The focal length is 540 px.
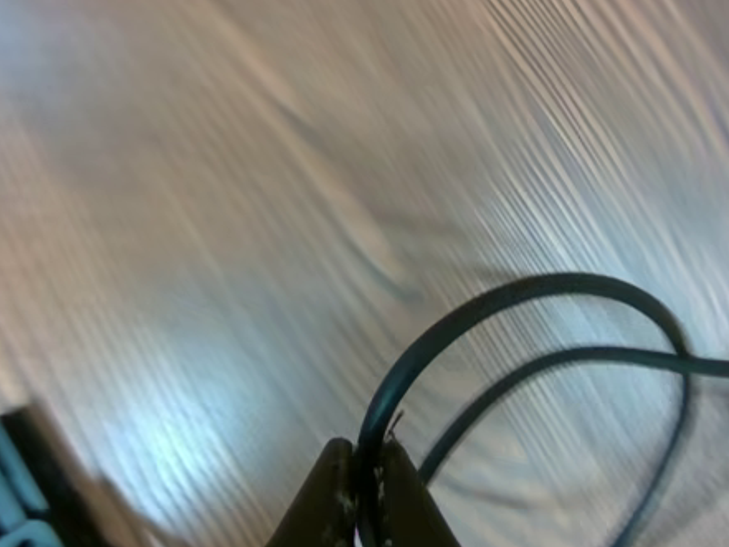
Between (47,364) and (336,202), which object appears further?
(47,364)

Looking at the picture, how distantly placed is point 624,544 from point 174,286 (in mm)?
242

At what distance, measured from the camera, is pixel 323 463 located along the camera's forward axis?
0.268 ft

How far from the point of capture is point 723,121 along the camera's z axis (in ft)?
0.76

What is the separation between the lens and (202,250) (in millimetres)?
265

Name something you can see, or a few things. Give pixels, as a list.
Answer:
- thin black cable [551,290]

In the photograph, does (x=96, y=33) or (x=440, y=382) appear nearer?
(x=440, y=382)

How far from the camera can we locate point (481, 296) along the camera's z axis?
24.6 centimetres

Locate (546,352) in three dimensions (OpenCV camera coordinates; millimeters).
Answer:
(82, 36, 242)

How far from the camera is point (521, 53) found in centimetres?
24.3

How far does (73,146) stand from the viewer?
27.5 centimetres

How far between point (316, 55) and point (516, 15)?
9.4 centimetres

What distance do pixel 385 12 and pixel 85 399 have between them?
0.24 metres

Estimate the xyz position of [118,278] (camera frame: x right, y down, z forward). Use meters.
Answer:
(-0.124, 0.003, 0.272)

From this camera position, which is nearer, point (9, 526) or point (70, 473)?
point (9, 526)

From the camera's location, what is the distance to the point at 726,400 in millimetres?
231

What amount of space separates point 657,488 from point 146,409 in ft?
0.80

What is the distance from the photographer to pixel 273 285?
0.853ft
